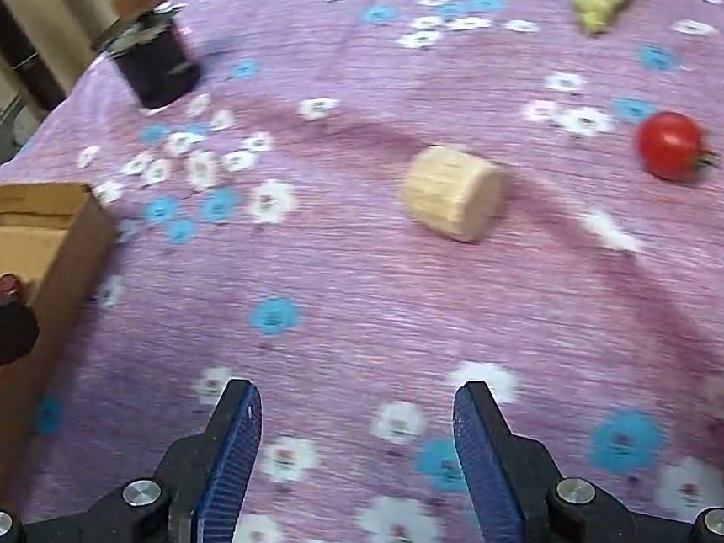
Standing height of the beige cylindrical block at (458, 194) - 30 mm
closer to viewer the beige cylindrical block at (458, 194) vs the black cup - the beige cylindrical block
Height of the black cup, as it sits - 51 mm
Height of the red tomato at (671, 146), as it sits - 26 mm
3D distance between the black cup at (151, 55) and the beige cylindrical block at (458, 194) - 256 mm
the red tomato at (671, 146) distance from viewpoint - 179 mm
